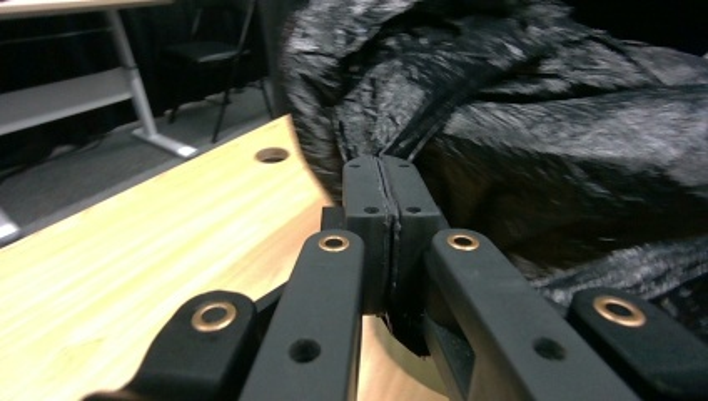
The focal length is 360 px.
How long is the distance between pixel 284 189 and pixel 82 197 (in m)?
1.52

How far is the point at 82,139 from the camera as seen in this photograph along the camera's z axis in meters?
1.89

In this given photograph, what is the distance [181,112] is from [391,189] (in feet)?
8.31

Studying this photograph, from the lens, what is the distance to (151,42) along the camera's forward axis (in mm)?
1962

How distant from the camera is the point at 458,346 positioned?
74 millimetres

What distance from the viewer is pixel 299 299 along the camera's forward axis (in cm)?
6.1

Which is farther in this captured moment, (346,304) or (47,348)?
(47,348)

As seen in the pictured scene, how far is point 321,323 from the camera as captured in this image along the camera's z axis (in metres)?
0.06

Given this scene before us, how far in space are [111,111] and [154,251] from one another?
2025mm

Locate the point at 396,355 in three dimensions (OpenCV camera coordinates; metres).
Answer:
(0.030, 0.111, 0.261)

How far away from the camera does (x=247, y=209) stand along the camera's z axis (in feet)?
1.37

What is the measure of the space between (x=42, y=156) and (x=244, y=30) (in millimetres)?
1164

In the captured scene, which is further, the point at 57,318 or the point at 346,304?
the point at 57,318

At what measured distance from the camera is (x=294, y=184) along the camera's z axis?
18.21 inches

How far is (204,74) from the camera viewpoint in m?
2.26

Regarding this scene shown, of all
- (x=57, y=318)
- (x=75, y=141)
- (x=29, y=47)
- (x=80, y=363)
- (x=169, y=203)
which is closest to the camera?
(x=80, y=363)

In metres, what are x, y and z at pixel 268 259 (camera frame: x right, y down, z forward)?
(-0.083, 0.057, 0.351)
